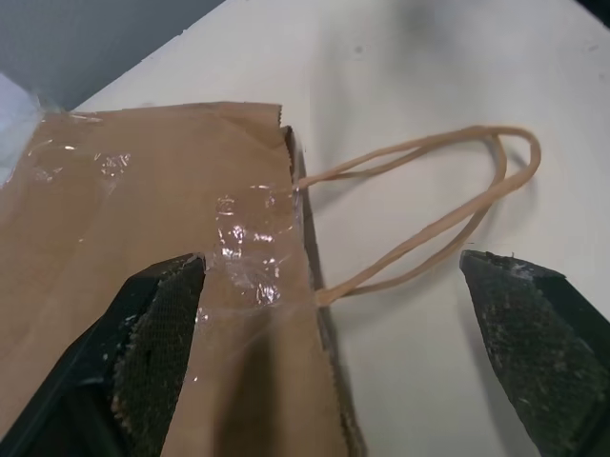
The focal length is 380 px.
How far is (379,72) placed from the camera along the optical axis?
0.807ft

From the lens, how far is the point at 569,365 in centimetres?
6.2

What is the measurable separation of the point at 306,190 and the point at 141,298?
14.4cm

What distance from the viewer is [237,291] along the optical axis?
0.437 ft

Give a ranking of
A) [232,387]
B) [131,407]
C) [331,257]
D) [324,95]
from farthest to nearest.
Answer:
[324,95], [331,257], [232,387], [131,407]

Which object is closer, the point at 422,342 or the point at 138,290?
the point at 138,290

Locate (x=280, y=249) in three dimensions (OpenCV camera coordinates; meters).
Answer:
(-0.010, 0.007, 0.147)

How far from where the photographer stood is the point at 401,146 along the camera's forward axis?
189 mm

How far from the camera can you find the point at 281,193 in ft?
0.55

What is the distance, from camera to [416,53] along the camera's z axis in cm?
23.8

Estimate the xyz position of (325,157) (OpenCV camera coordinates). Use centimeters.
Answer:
(1.2, -4.3, 21.9)

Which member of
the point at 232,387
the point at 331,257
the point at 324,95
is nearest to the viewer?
the point at 232,387

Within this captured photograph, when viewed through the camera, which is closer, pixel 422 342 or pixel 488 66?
pixel 422 342

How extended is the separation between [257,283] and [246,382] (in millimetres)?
34

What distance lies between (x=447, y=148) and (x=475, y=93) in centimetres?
3.9

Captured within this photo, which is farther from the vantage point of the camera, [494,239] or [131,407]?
[494,239]

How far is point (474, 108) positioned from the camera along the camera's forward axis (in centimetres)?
18.1

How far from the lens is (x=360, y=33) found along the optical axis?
0.947 feet

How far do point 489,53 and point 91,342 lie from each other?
22.4 centimetres

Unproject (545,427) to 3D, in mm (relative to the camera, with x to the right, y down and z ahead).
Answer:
(43, 35, 67)

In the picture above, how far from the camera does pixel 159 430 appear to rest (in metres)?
0.07

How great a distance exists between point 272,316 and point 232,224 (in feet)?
0.15

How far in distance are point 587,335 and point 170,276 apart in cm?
7.9
